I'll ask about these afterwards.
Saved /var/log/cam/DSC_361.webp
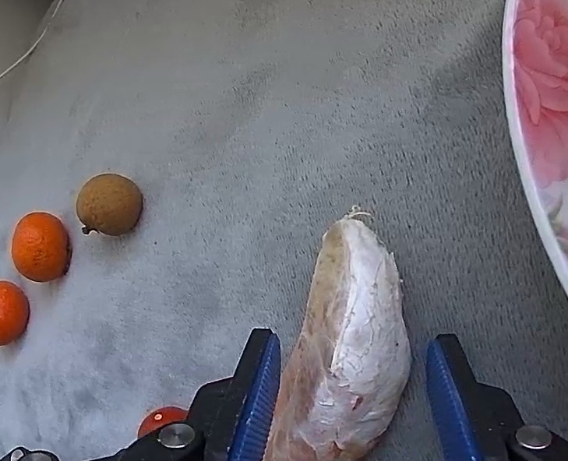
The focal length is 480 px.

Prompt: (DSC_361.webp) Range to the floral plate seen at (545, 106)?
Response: Estimated at 86 mm.

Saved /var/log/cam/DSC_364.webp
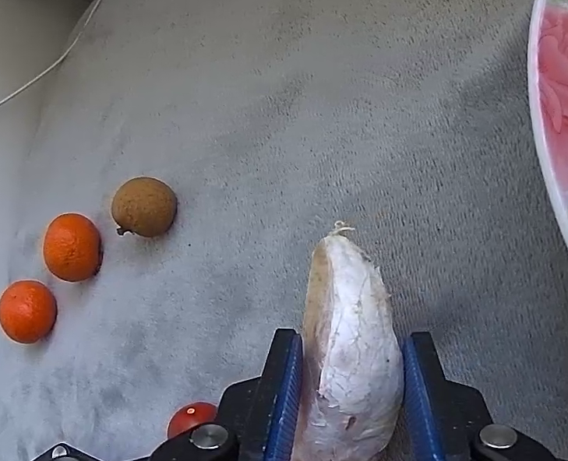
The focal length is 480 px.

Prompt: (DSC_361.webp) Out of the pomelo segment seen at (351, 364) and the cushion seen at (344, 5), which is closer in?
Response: The pomelo segment is the nearer one.

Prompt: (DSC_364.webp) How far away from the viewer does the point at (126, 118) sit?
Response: About 260 mm from the camera.

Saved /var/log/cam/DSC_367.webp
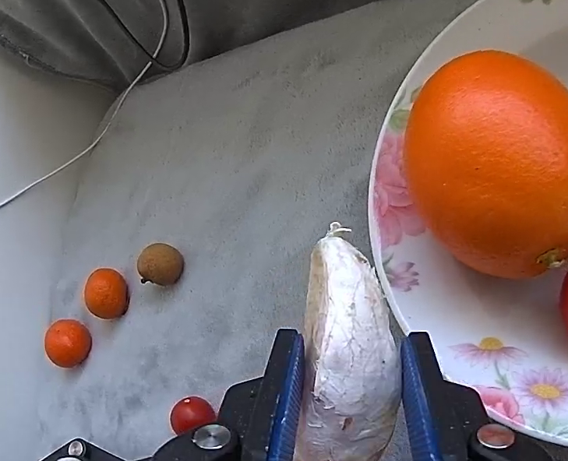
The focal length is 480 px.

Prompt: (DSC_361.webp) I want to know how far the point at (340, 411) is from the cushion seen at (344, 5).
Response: Around 131 mm, point to point.

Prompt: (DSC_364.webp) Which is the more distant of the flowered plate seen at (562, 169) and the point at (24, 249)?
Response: The point at (24, 249), it's more distant.

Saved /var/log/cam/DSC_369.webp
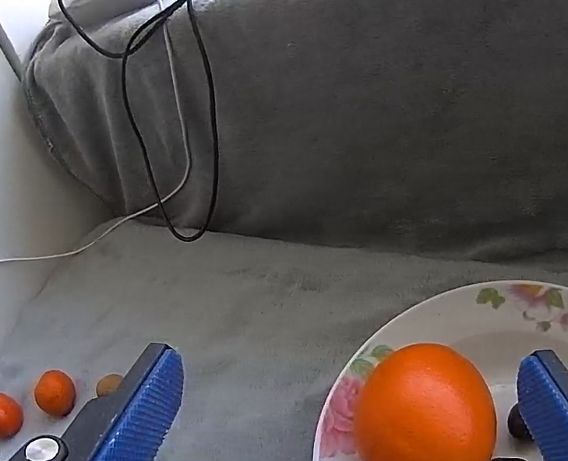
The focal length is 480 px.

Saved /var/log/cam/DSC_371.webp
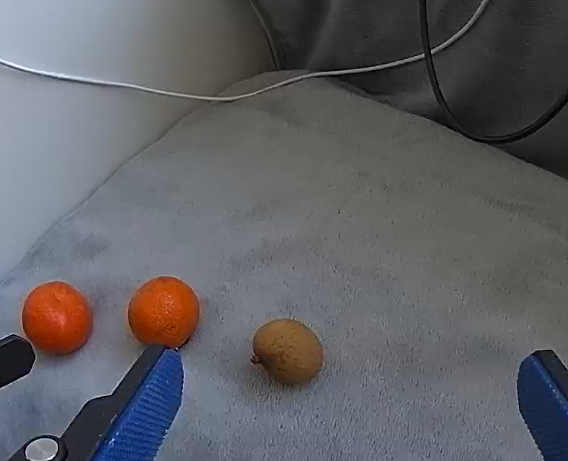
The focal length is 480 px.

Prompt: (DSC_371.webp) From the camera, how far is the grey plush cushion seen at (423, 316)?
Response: It's 205 mm away.

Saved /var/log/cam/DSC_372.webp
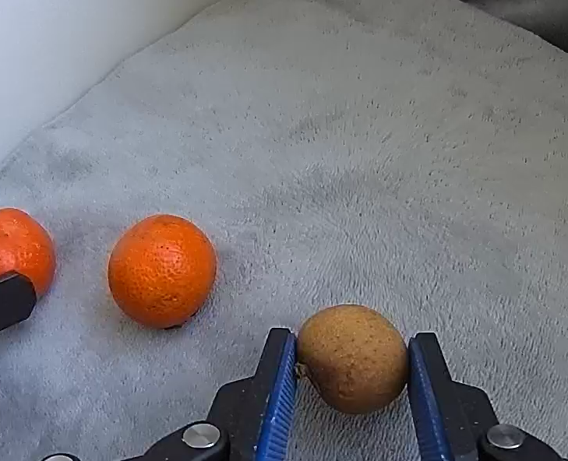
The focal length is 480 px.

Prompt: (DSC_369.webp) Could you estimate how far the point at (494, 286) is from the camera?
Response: Estimated at 244 mm.

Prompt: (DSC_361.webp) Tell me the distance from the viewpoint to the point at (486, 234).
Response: It's roughly 116 mm from the lens.

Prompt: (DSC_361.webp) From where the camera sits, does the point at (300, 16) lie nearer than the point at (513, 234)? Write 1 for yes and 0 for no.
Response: 0

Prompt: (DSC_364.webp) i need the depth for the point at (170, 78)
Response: Roughly 239 mm from the viewpoint.

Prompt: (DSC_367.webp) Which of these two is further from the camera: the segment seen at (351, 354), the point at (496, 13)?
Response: That would be the point at (496, 13).

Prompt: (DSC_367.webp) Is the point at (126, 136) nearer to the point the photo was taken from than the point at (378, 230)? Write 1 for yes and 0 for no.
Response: 0

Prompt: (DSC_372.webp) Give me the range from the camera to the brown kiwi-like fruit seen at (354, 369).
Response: It's about 111 mm away.

